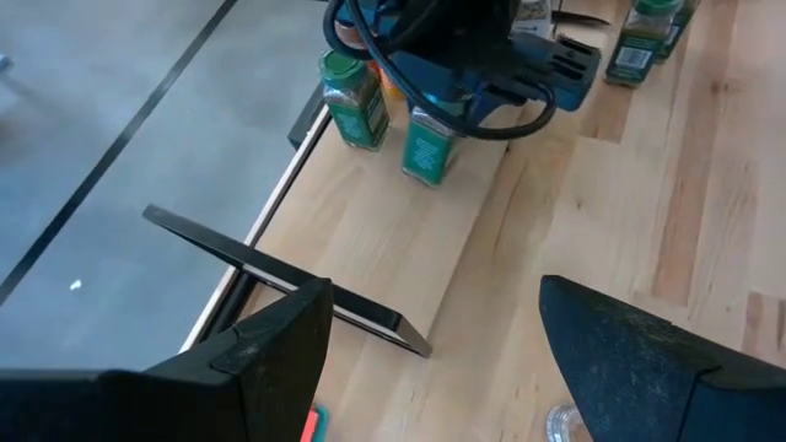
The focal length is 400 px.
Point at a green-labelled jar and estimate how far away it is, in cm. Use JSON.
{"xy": [353, 92], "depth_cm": 35.4}
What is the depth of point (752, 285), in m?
0.354
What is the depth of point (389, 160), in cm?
42.4
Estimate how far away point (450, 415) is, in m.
0.352
